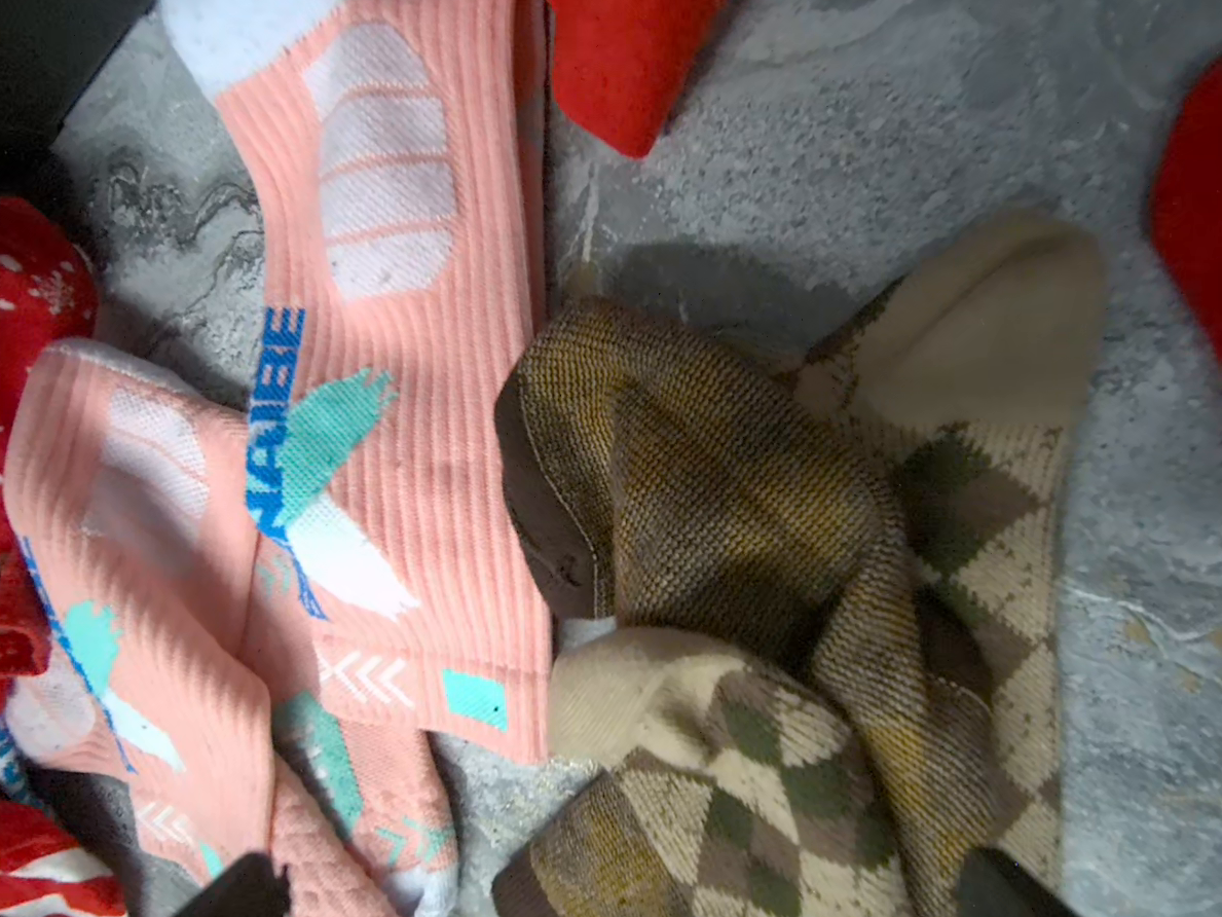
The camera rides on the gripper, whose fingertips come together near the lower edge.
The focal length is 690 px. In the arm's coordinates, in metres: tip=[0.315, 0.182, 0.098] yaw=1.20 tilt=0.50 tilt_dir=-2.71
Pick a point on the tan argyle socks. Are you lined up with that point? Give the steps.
Tan argyle socks: pixel (781, 824)
Spot straight below the gripper: (724, 744)
Gap right in the picture ≈ 0.011 m
Gap up in the picture ≈ -0.017 m
Picture right, in the arm's axes = (cos(yaw), sin(yaw)) = (cos(1.20), sin(1.20)) = (0.362, 0.932)
Picture up, in the arm's axes = (-sin(yaw), cos(yaw)) = (-0.932, 0.362)
Move = gap right × picture right + gap up × picture up = 0.011 × (0.362, 0.932) + (-0.017) × (-0.932, 0.362) = (0.020, 0.004) m
Goal = tip + move = (0.315, 0.182) + (0.020, 0.004) = (0.335, 0.186) m
Length of the move = √(0.020² + 0.004²) = 0.02040 m
Lined up (within 0.02 m)? 0.02040 ≥ 0.02, so no
